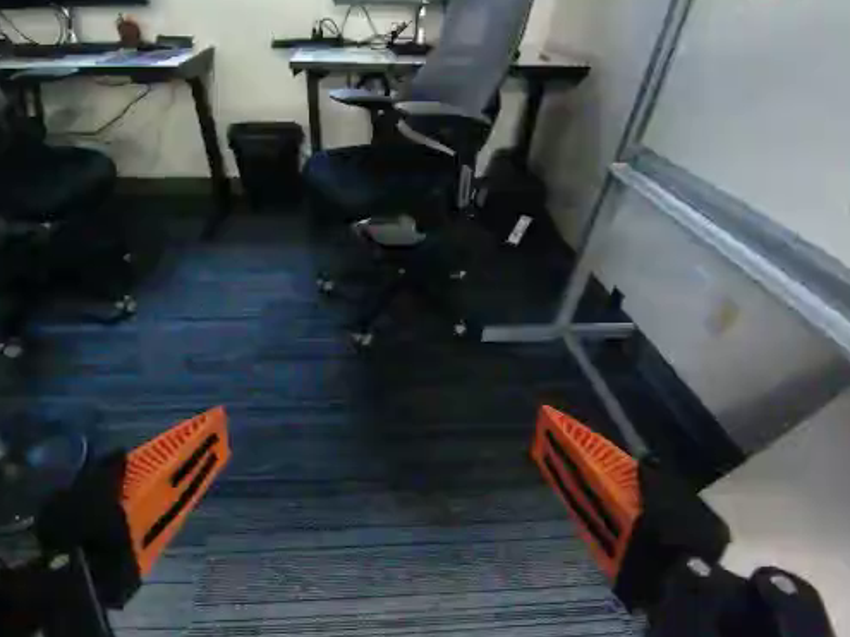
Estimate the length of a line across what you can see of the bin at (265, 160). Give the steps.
Actual size ≈ 43.9 cm
Opposite edges: (265, 122), (265, 206)
Size in the image = 206 − 122 = 84 px
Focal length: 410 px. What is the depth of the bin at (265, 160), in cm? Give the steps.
Distance from the camera = focal length × actual size ÷ size in the image = 410 × 43.9 ÷ 84 = 214.3 cm
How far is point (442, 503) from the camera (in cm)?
105.2
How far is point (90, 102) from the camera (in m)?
2.170
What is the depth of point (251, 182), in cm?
226.7
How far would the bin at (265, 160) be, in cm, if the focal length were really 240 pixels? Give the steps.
Distance from the camera = focal length × actual size ÷ size in the image = 240 × 43.9 ÷ 84 = 125.4 cm
